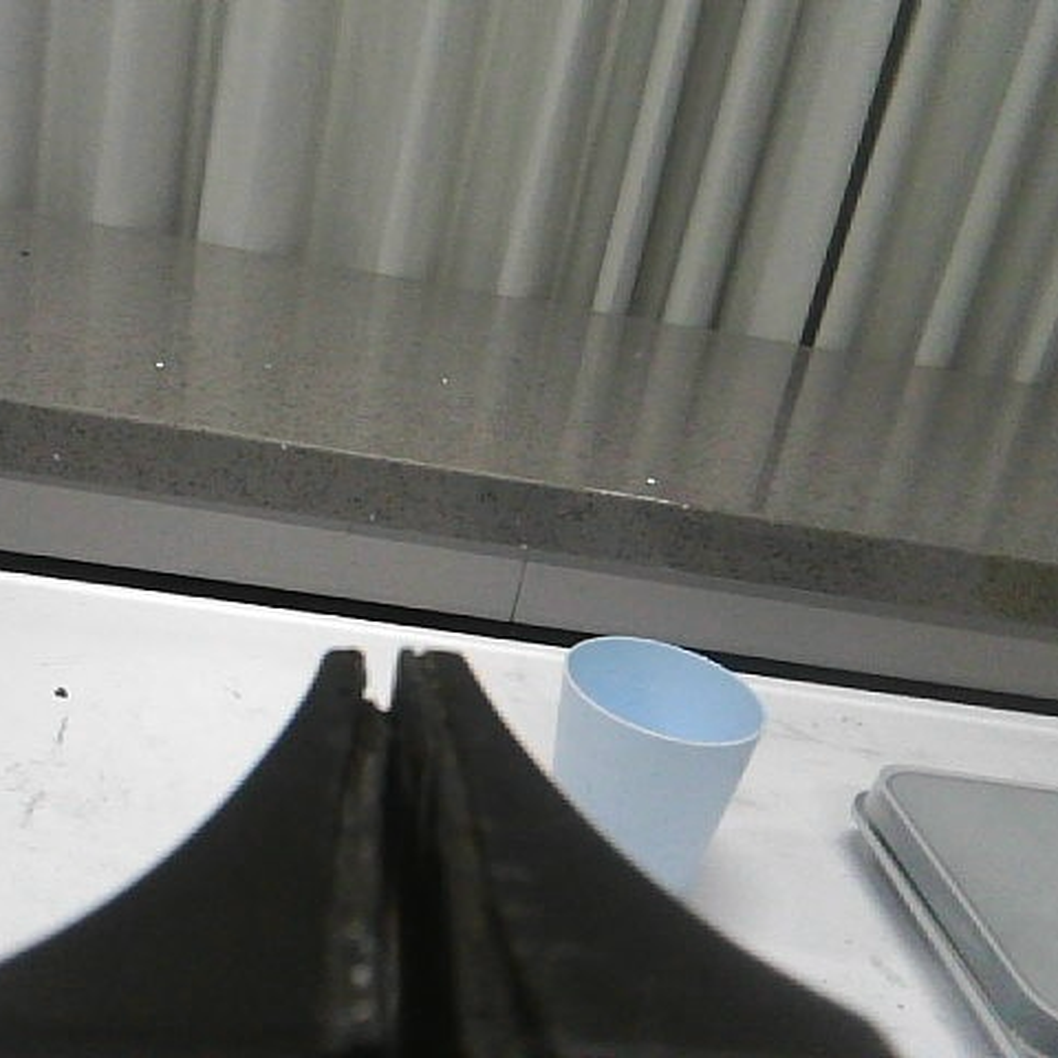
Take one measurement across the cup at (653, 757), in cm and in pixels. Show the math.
Actual span: about 6.7 cm
Opposite edges: (558, 714), (732, 794)
Span in the image = sqrt((732 - 558)^2 + (794 - 714)^2) = 192 px
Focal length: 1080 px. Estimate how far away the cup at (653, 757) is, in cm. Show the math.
Depth = focal length * actual span / span in the image = 1080 * 6.7 / 192 = 37.7 cm
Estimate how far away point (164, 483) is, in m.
0.577
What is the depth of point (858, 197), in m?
1.173
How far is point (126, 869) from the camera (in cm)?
38.7
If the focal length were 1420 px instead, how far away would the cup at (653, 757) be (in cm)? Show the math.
Depth = focal length * actual span / span in the image = 1420 * 6.7 / 192 = 49.6 cm
